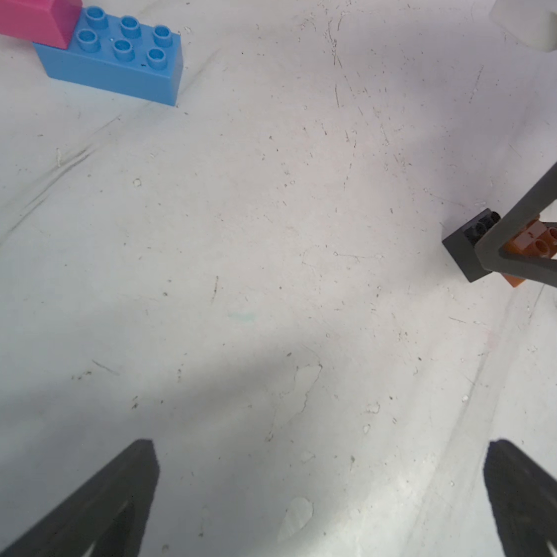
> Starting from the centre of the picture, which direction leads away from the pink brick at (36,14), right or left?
right
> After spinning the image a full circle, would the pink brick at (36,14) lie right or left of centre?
left
